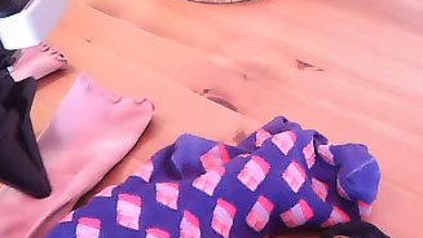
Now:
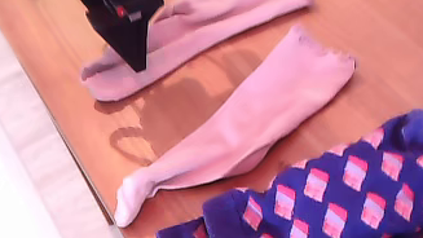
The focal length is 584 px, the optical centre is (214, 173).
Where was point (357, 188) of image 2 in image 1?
[135, 226]
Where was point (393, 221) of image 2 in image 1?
out of view
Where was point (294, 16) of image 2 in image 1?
[54, 77]
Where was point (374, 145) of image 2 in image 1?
[145, 178]
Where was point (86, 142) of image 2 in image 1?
out of view
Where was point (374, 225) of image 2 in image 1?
out of view
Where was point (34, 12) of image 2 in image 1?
out of view
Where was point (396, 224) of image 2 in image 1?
out of view
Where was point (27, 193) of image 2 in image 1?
out of view
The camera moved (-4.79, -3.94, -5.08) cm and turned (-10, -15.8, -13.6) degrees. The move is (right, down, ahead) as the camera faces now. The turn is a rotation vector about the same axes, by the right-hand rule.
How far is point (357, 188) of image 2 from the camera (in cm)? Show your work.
In image 1: (135, 226)
Lens distortion: small
With the camera's turn undone = (135, 226) rotated by (10, 15.8, 13.6) degrees = (298, 123)
Parallax in y = 123 − 188 = -65 px
Pixels from centre = 123 − 173 = -50 px
Depth = (focal length × move down − pixels from centre × move ahead) / parallax = (584 × (-3.94) − (-50) × (-5.08)) / (-65) = (-2300.96 − 254) / (-65) = -2554.96 / (-65) = 39.3 cm
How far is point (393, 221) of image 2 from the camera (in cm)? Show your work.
In image 1: out of view, so can't triangulate
Depth ≈ 39.5 cm
